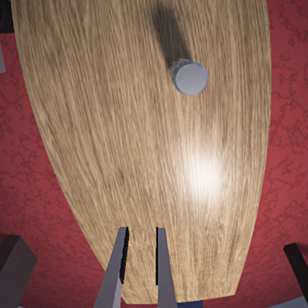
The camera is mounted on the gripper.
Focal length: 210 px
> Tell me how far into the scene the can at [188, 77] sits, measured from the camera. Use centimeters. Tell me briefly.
Looking through the camera, the can at [188, 77] is about 28.9 centimeters away.
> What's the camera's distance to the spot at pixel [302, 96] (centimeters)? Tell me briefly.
The spot at pixel [302, 96] lies at roughly 125.9 centimeters from the camera.
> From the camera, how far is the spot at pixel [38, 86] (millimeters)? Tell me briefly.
Along the camera's viewing axis, the spot at pixel [38, 86] is 426 millimeters out.
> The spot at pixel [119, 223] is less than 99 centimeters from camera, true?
Yes.
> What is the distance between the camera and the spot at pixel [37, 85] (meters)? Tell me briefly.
The camera sees the spot at pixel [37, 85] at a depth of 0.425 meters.
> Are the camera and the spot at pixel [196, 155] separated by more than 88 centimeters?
No.
